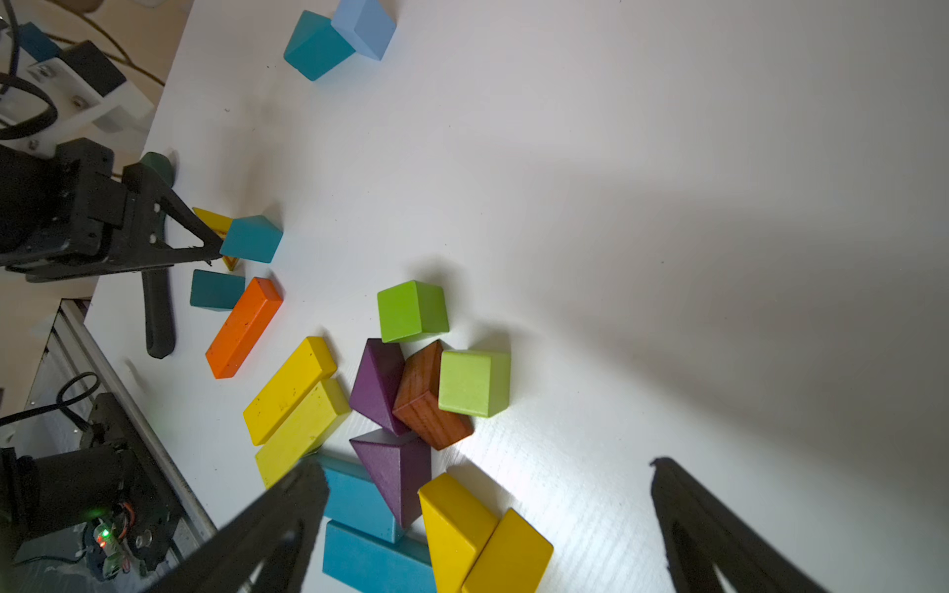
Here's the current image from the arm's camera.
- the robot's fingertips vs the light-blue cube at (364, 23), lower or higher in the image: lower
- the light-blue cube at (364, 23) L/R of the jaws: left
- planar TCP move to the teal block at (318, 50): 133 mm to the left, then 132 mm up
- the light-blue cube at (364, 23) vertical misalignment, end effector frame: 144 mm up
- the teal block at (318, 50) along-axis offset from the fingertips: 261 mm
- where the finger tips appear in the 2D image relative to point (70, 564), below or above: above
